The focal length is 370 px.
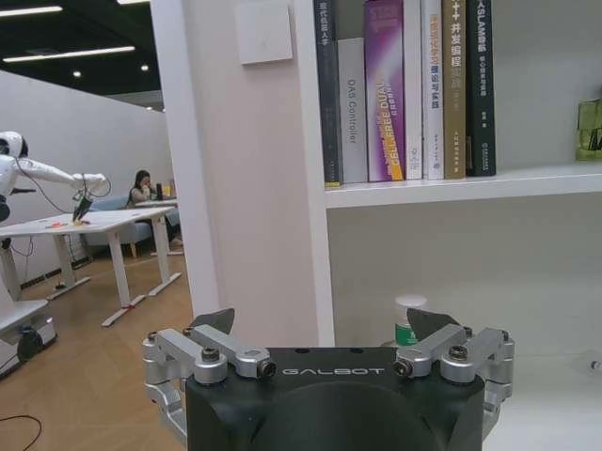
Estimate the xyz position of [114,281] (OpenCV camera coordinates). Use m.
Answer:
(-1.914, 0.513, 3.738)

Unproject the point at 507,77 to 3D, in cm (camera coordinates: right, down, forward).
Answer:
(31.6, -23.8, 56.9)

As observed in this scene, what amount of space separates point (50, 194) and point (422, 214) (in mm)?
4333

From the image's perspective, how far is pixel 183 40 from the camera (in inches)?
23.32

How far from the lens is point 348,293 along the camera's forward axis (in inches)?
25.98

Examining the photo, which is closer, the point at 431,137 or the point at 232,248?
the point at 431,137

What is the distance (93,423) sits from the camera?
5.538 ft

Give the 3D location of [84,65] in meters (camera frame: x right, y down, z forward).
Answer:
(-3.051, -2.313, 5.120)

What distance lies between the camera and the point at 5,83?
11.783 ft

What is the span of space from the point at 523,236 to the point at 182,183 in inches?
23.20

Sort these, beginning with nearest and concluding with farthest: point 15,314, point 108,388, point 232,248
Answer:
point 232,248 < point 108,388 < point 15,314

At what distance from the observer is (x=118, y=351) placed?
7.611 feet

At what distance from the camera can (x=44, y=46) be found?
15.824ft

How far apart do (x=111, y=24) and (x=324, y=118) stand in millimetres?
5799

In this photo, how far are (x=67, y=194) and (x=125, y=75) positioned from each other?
217.8cm

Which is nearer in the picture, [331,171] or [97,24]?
[331,171]

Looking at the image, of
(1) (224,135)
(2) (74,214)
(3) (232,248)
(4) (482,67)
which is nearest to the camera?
(4) (482,67)

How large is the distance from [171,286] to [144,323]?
79.1 cm

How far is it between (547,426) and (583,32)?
572 mm

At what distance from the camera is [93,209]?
3.958 meters

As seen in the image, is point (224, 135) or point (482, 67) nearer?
point (482, 67)

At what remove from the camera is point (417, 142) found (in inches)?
17.04

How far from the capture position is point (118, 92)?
529.8 centimetres
